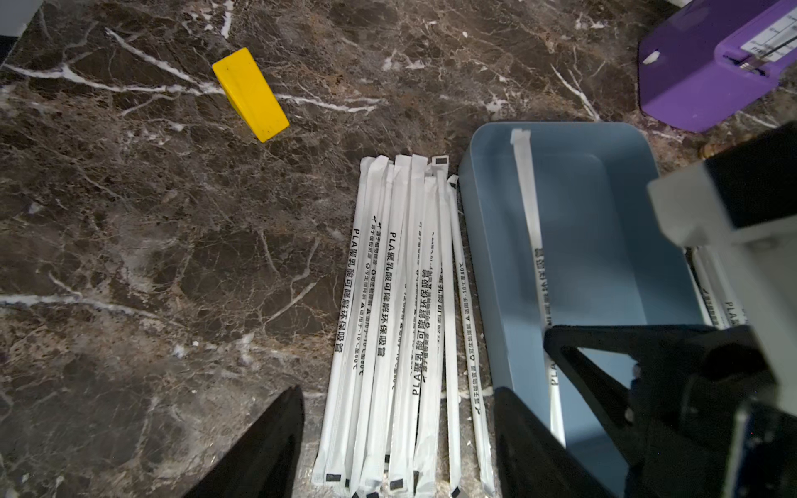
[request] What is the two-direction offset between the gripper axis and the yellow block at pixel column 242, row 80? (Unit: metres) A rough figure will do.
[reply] left by 0.11 m and up by 0.09 m
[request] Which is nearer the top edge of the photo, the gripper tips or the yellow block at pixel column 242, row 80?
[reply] the yellow block at pixel column 242, row 80
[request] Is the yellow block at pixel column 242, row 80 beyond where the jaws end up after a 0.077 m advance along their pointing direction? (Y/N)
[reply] Y
